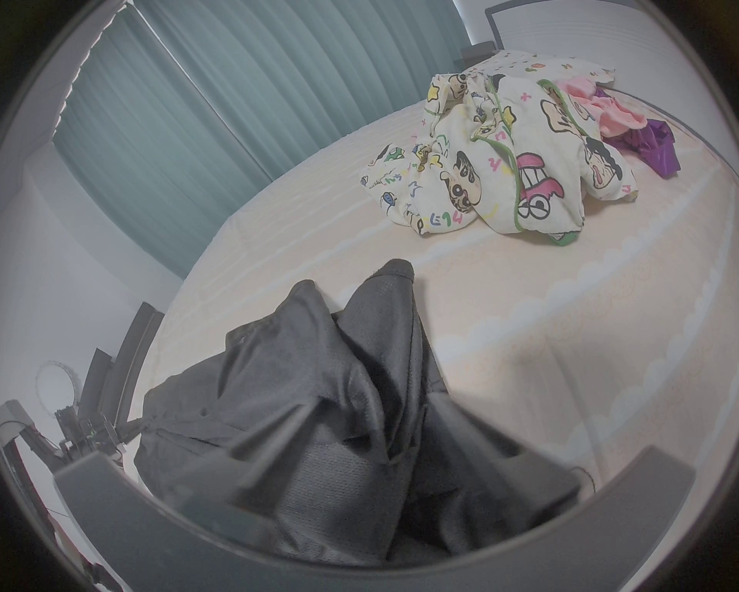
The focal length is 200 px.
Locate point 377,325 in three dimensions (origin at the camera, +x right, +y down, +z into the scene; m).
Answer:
(0.005, 0.019, 0.131)

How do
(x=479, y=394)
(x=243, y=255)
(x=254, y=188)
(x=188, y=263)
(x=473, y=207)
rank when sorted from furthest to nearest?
(x=188, y=263)
(x=254, y=188)
(x=243, y=255)
(x=473, y=207)
(x=479, y=394)

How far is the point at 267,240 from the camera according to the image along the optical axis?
14.44 inches

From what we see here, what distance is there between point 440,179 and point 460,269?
0.280 feet

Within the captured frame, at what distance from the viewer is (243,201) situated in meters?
1.34

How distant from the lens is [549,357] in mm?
82

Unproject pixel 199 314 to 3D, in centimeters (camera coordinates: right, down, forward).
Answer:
(-36.6, 3.9, 35.0)

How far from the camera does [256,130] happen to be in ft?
3.17

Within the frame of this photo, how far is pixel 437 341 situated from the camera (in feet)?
0.39

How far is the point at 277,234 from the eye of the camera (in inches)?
13.93

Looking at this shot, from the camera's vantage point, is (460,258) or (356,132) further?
(356,132)

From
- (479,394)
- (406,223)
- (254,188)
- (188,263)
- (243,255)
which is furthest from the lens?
(188,263)

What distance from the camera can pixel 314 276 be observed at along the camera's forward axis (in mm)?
215

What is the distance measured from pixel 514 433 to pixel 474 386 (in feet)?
0.10

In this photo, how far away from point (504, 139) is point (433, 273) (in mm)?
111

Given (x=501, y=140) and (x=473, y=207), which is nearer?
(x=501, y=140)

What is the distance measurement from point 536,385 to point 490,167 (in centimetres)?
14.5

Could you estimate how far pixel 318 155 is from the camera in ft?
2.54

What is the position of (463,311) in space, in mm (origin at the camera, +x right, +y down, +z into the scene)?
(61, 9, 120)

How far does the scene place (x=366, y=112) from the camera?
1008 millimetres

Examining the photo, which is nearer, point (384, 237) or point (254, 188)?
point (384, 237)

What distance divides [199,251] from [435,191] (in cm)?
230.7

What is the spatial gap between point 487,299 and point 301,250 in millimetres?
234
